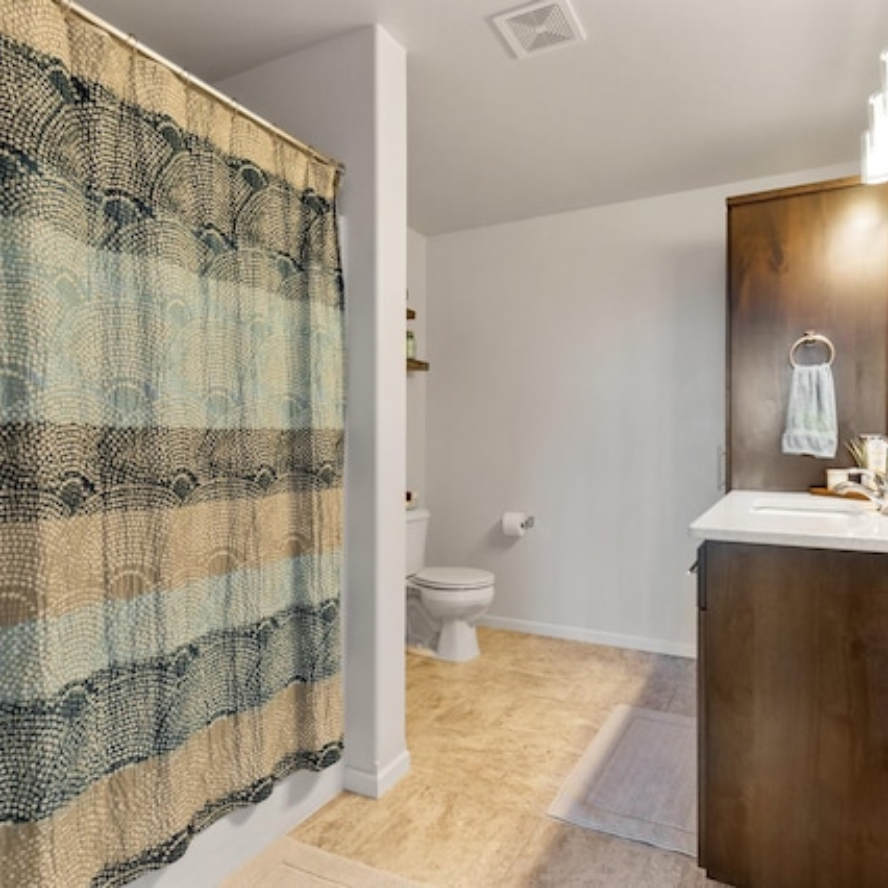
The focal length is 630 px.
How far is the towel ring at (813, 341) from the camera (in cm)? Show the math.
Edge pixels: (788, 351), (836, 351)
Actual span ~ 18.4 cm
Span in the image = 836 - 788 = 48 px
Depth = focal length * actual span / span in the image = 630 * 18.4 / 48 = 241.5 cm
